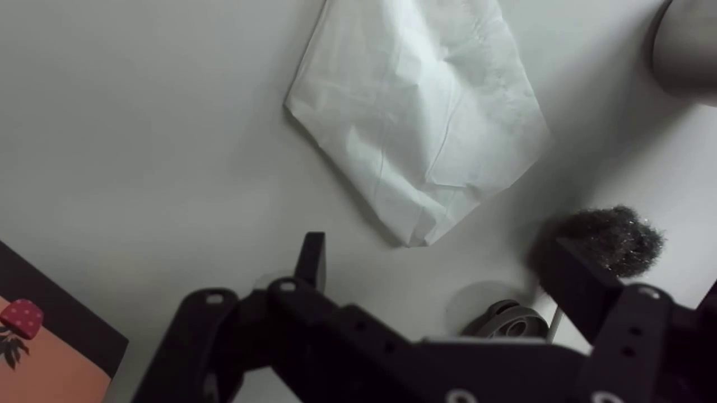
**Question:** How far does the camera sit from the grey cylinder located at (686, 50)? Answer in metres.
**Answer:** 0.284

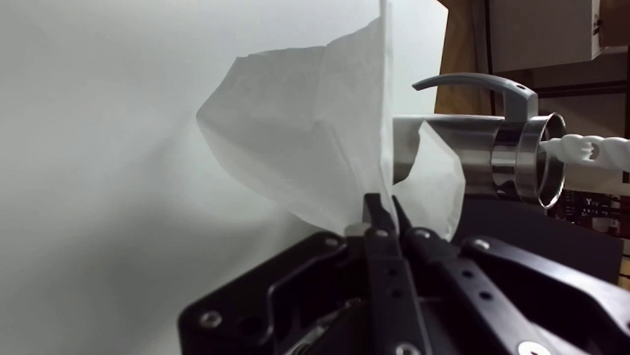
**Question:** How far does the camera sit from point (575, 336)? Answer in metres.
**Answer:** 0.097

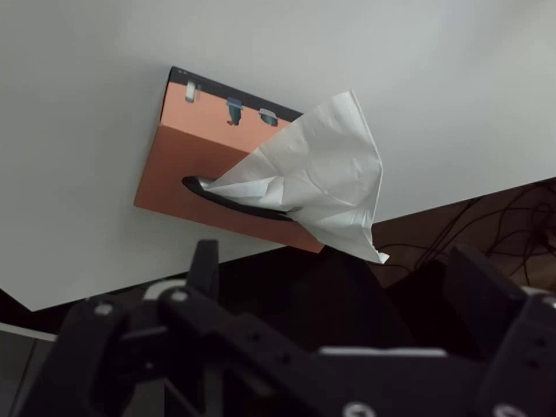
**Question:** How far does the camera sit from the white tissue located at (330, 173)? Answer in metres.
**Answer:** 0.399

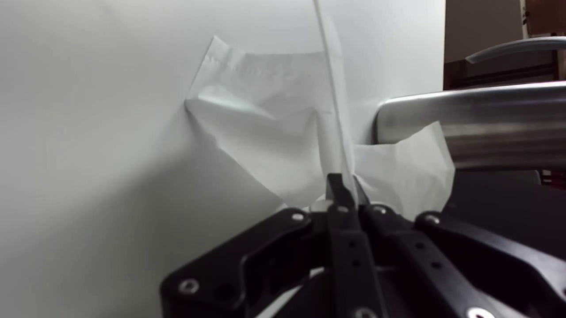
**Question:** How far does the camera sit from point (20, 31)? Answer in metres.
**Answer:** 0.166

